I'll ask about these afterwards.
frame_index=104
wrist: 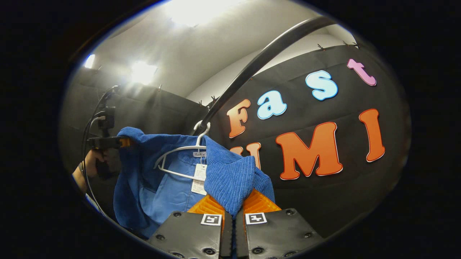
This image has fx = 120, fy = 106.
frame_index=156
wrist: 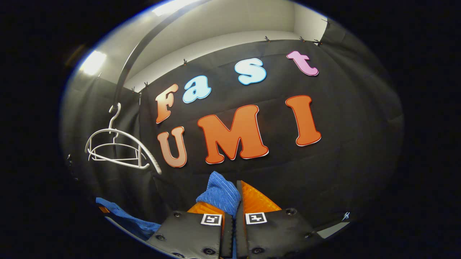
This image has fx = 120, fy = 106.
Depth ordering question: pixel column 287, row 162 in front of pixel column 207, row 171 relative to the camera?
Yep.
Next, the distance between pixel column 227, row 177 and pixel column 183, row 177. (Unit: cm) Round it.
Approx. 36 cm.
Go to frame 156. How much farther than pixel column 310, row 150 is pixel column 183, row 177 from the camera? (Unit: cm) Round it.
Approx. 25 cm.
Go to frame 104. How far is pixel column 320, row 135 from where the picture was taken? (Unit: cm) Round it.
Approx. 46 cm.
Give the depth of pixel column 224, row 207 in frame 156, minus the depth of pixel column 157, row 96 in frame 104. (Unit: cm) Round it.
-95 cm.
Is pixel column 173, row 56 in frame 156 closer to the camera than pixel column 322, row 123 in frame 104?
Nope.
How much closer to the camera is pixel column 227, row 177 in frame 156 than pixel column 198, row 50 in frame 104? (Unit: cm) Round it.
99 cm.
